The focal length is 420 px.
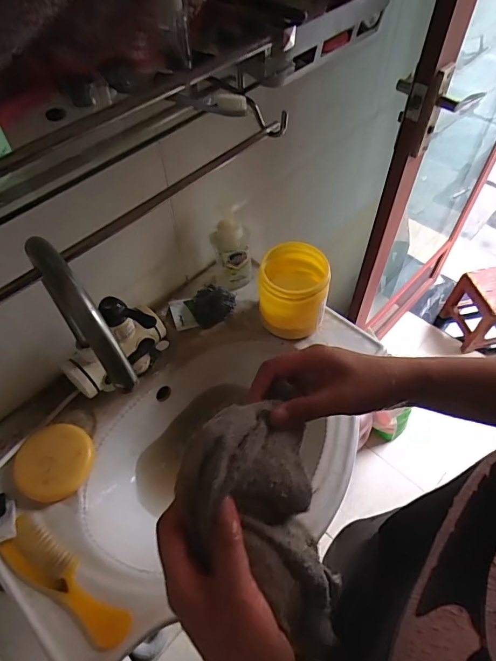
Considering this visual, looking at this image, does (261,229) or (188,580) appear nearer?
(188,580)

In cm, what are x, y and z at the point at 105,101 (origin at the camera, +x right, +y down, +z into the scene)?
(-12.9, -20.8, 38.3)

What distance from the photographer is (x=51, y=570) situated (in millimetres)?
515

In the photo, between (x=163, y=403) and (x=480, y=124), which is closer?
(x=163, y=403)

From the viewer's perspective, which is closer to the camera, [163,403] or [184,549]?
[184,549]

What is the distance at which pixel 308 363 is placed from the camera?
0.336 metres

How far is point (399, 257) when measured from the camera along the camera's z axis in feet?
5.307

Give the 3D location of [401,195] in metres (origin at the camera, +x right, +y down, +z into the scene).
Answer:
(0.335, -0.294, 0.923)

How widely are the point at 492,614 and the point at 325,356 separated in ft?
0.643

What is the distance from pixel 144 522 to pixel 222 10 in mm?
650

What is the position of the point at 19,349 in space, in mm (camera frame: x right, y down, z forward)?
(-305, 25, 565)

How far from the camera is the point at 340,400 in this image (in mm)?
321

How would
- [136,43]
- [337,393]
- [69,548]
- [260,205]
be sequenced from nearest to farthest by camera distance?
[337,393] → [136,43] → [69,548] → [260,205]

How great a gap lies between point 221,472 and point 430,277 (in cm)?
164.7

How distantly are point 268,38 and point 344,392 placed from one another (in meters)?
0.354

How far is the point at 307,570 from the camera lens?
0.992 feet

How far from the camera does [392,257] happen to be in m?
1.606

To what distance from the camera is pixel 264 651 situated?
248mm

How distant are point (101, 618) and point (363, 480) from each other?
95.5 centimetres

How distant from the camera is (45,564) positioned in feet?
1.706

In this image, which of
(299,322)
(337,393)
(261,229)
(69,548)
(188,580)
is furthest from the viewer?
(261,229)

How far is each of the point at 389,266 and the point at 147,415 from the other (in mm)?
1258

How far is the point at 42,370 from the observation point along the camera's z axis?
0.599m
